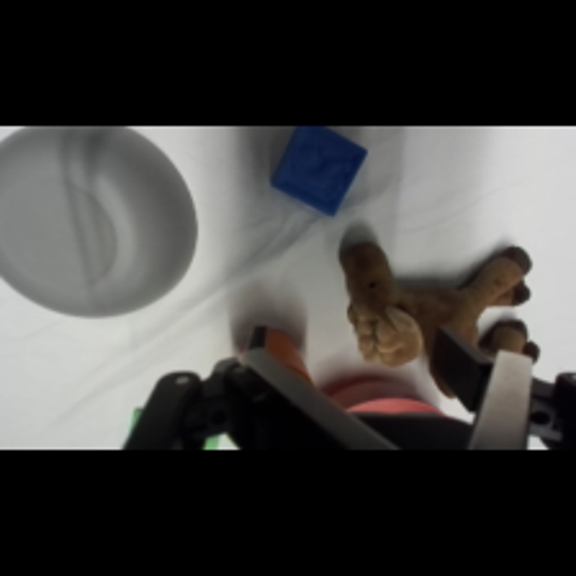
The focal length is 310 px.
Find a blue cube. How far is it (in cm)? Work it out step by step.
Location: (317, 168)
Endpoints: (285, 150), (352, 183)
Span in the image = √((352 - 285)² + (183 - 150)²) = 75 px
True span ≈ 5.7 cm
Distance = focal length × true span / span in the image = 310 × 5.7 / 75 = 23.6 cm
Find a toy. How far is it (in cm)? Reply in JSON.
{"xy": [425, 309], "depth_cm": 28.5}
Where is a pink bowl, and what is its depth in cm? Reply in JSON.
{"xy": [374, 387], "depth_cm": 33.2}
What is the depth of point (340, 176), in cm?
24.3
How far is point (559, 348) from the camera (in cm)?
36.3
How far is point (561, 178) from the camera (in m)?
0.30
